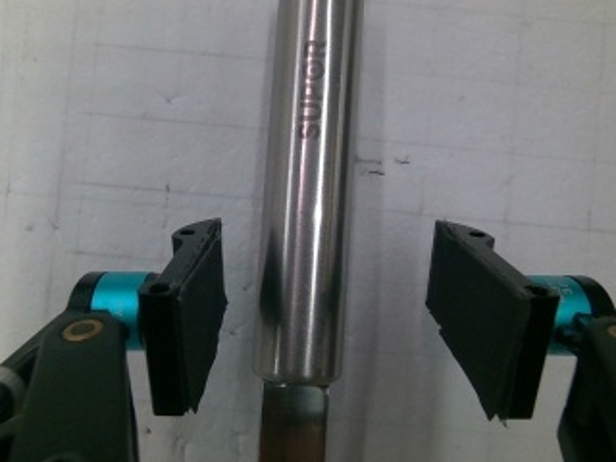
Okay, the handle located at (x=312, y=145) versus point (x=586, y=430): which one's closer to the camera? That's point (x=586, y=430).
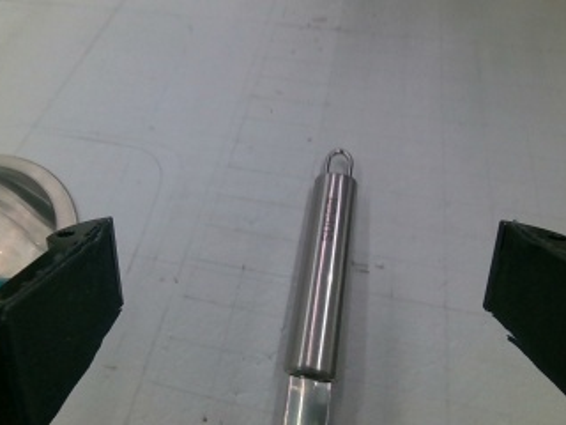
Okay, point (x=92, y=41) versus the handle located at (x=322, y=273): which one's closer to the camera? That's the handle located at (x=322, y=273).
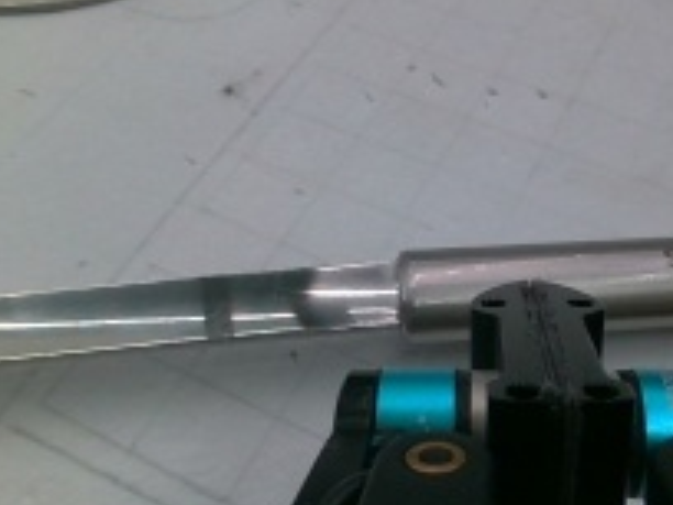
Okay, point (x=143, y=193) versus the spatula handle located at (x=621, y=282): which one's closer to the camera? That's the spatula handle located at (x=621, y=282).
